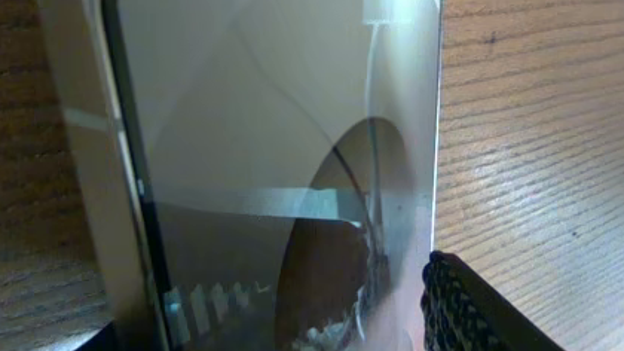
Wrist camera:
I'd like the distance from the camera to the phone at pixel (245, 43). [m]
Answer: 0.072 m.
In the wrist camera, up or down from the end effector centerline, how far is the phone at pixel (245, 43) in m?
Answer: Up: 0.049 m.
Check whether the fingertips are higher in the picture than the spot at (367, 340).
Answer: Yes.
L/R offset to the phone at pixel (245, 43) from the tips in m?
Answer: Left: 0.011 m.
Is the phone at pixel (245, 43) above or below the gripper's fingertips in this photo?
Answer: Above.
